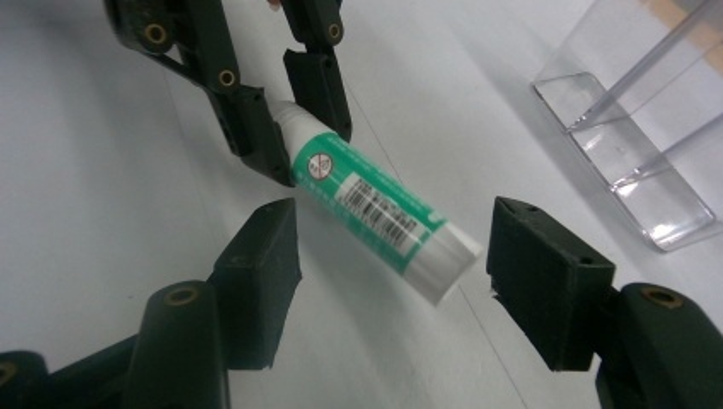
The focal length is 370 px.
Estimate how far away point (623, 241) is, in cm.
19.7
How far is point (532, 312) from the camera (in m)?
0.081
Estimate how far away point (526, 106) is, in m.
0.232
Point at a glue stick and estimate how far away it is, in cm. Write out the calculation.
Location: (425, 247)
Endpoints: (342, 223), (383, 170)
Size in the image = √((383 − 342)² + (223 − 170)²) = 67 px
Physical size ≈ 2.3 cm
Distance from the camera = focal length × physical size / size in the image = 370 × 2.3 / 67 = 12.7 cm
